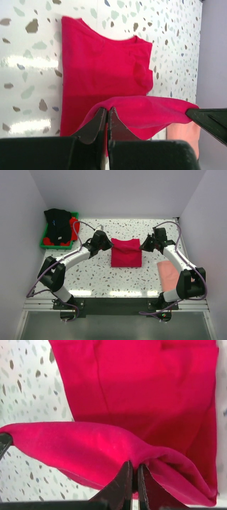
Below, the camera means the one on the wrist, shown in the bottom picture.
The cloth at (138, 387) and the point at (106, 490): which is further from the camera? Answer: the cloth at (138, 387)
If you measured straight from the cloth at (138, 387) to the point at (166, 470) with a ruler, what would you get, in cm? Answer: 13.7 centimetres
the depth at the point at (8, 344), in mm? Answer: 451 millimetres
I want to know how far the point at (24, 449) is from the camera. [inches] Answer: 9.8 inches
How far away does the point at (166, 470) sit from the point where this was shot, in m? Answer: 0.164 metres
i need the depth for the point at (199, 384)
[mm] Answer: 216 millimetres
